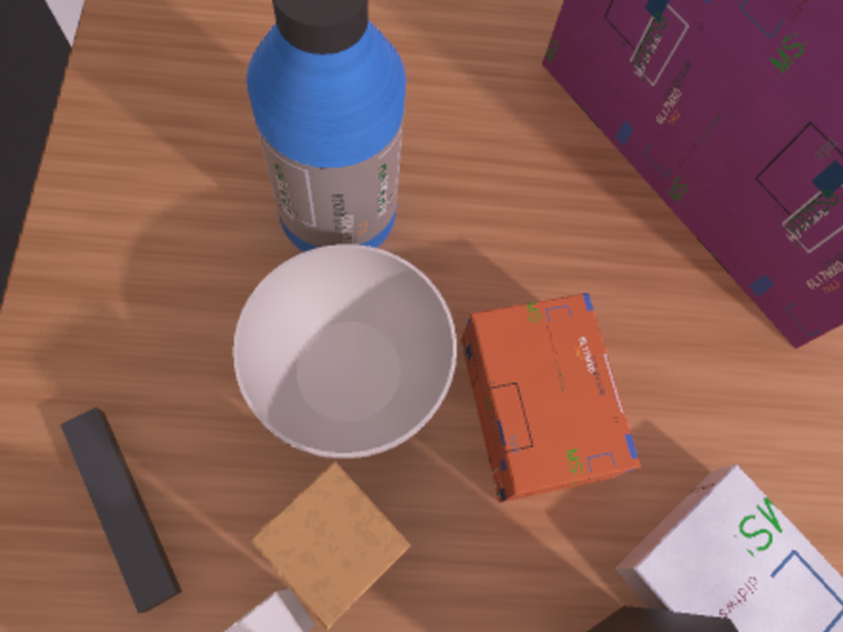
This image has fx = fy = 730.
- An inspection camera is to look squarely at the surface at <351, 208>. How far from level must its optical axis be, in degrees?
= 0
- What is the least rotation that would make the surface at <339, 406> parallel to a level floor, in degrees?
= 0
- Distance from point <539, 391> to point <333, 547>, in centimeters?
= 10.8
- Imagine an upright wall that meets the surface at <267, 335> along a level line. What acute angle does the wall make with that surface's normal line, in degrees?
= 59
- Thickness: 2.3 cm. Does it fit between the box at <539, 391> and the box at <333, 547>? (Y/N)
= Y.
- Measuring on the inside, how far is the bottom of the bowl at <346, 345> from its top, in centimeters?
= 3.8
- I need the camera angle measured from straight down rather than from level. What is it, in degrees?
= 20
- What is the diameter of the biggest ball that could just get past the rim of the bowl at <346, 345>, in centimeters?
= 8.6
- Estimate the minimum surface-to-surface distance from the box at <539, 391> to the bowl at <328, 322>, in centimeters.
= 0.9
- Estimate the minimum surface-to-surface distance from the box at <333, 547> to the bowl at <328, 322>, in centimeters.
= 0.7
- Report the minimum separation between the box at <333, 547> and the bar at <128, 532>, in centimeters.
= 4.0
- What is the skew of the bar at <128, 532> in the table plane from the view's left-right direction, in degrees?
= 61
